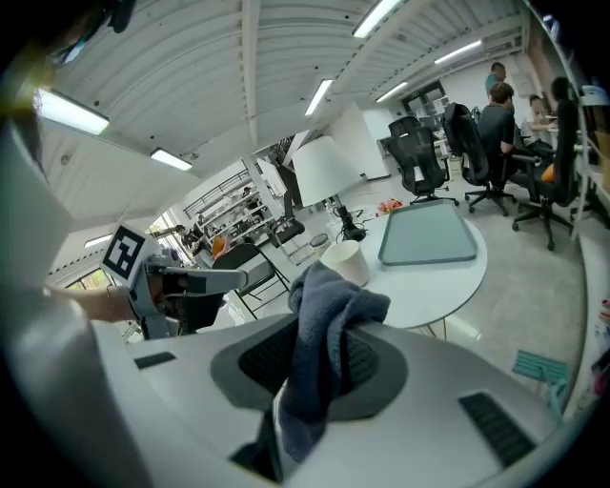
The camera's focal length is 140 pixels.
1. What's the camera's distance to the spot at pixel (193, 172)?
I'd say 2.83 metres.
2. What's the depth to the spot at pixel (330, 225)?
I'd estimate 1.51 metres.
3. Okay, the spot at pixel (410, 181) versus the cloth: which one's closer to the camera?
It looks like the cloth is nearer.
